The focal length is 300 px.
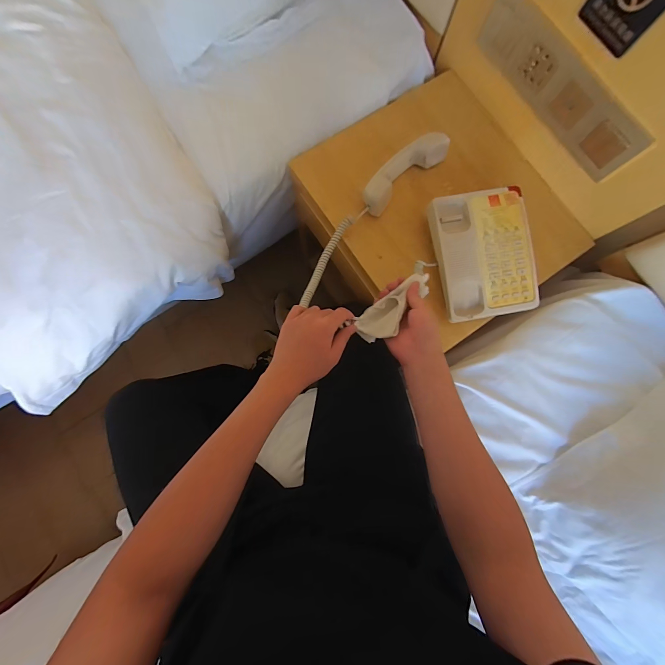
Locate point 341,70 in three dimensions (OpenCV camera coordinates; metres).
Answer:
(0.018, -0.543, 0.630)

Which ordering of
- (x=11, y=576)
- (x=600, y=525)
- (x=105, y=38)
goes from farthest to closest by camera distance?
(x=11, y=576)
(x=105, y=38)
(x=600, y=525)

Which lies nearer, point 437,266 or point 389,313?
point 389,313

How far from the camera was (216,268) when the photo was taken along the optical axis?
0.657m

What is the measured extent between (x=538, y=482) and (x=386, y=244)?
508mm

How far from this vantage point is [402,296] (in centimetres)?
46.3

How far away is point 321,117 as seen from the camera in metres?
0.625

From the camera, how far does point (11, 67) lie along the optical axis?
1.785ft

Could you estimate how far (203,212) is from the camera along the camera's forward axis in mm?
598

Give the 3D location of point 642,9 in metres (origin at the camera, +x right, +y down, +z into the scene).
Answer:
(0.407, -0.423, 0.399)

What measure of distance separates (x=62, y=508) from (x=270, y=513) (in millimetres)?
1275

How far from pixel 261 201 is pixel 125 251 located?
0.291 metres

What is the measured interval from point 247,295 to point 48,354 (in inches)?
26.46

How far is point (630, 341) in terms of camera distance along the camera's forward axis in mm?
555

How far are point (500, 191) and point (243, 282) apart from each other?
891 millimetres

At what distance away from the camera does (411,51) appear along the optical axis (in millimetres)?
638

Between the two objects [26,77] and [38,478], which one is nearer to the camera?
[26,77]

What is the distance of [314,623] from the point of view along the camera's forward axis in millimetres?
280

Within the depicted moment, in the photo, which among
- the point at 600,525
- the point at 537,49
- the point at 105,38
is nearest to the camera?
the point at 600,525

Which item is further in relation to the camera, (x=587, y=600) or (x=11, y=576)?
(x=11, y=576)

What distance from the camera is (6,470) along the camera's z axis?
1109 millimetres

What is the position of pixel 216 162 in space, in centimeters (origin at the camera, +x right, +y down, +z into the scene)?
(-22.9, -33.5, 59.9)

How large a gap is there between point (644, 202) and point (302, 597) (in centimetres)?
81.6
